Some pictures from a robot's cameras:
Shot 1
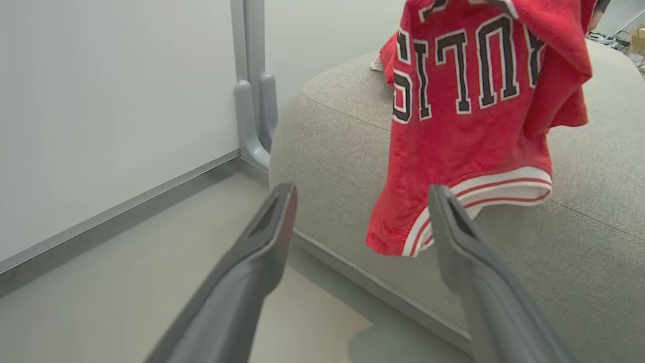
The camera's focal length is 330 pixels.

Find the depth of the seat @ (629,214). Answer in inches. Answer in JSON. {"value_in": 11.3}
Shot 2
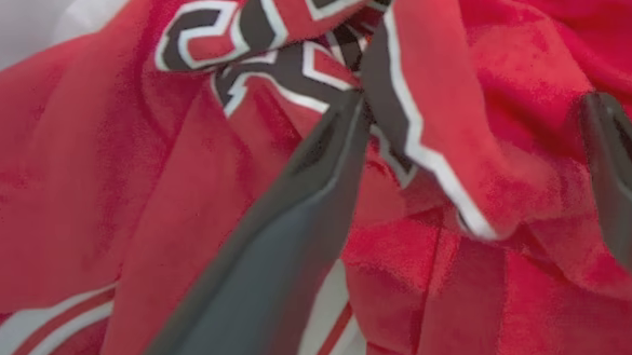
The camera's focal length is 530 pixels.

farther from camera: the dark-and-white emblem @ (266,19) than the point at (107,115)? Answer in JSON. {"value": false}
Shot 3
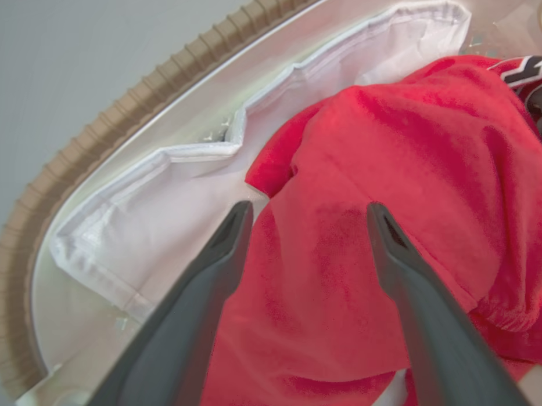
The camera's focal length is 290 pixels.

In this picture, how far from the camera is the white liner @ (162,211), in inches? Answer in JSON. {"value_in": 5.7}
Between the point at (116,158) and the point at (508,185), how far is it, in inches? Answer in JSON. {"value_in": 6.3}
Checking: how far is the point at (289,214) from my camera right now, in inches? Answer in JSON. {"value_in": 4.8}
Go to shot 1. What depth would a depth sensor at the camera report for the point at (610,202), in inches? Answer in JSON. {"value_in": 11.6}
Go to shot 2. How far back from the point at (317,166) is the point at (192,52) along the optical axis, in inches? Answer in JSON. {"value_in": 1.4}
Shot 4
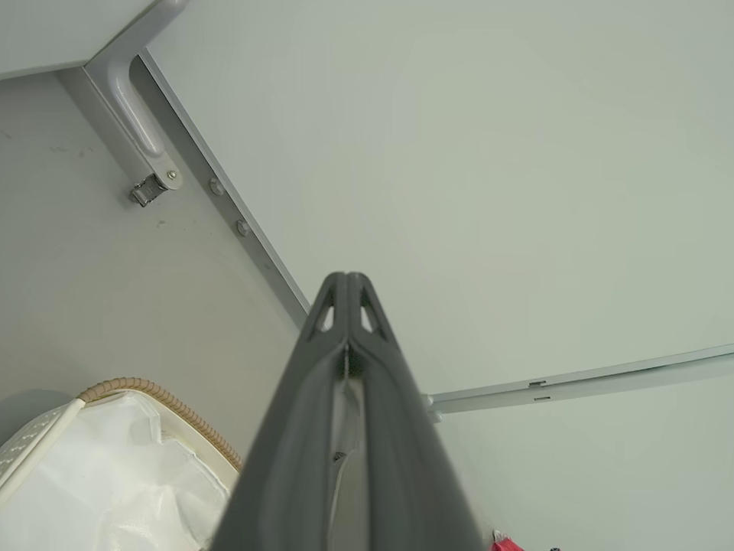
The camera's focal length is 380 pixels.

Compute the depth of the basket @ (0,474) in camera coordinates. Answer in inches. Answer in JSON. {"value_in": 9.7}
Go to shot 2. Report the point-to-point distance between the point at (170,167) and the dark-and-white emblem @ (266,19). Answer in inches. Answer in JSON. {"value_in": 2.0}
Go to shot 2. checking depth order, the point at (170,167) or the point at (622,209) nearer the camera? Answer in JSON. {"value": "point at (622,209)"}
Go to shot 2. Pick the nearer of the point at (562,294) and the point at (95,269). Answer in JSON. {"value": "point at (562,294)"}
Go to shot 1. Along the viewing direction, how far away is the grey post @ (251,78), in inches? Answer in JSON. {"value_in": 28.2}
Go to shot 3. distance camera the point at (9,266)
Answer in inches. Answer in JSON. {"value_in": 4.1}
